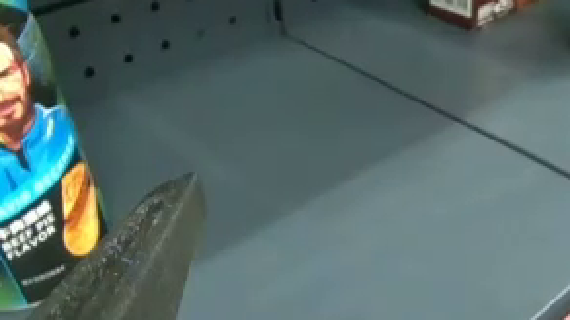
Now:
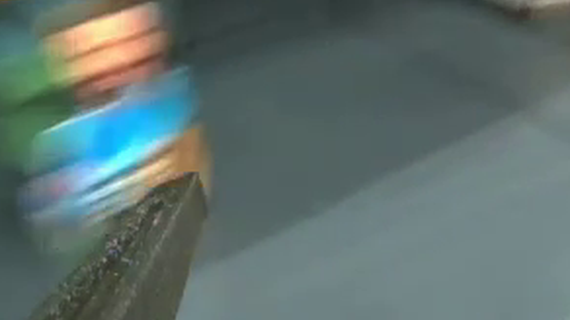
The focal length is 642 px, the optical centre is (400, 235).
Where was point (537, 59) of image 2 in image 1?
[475, 68]
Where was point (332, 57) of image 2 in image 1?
[265, 72]
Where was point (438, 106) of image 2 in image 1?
[373, 121]
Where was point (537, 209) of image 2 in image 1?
[473, 227]
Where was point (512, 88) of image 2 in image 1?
[449, 100]
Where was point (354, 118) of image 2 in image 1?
[285, 136]
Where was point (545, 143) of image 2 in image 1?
[482, 156]
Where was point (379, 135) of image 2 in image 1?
[311, 154]
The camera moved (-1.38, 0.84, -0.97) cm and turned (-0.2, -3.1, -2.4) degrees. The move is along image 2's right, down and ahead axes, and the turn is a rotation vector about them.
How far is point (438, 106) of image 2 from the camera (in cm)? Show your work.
In image 1: (373, 121)
Lens distortion: small
Without the rotation = (373, 121) rotated by (0.2, 3.1, 2.4) degrees = (413, 118)
Disparity in x = 413 - 438 = -25 px
Pixels from centre = 413 - 400 = 13 px
Depth = (focal length · move right - pixels from centre · move ahead) / disparity = (642 · (-1.38) - 13 · (-0.97)) / (-25) = (-885.96 - (-12.61)) / (-25) = -873.35 / (-25) = 34.9 cm
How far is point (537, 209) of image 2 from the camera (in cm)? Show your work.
In image 1: (473, 227)
Lens distortion: small
Without the rotation = (473, 227) rotated by (0.2, 3.1, 2.4) degrees = (509, 229)
Disparity in x = 509 - 537 = -28 px
Pixels from centre = 509 - 400 = 109 px
Depth = (focal length · move right - pixels from centre · move ahead) / disparity = (642 · (-1.38) - 109 · (-0.97)) / (-28) = (-885.96 - (-105.73)) / (-28) = -780.23 / (-28) = 27.9 cm
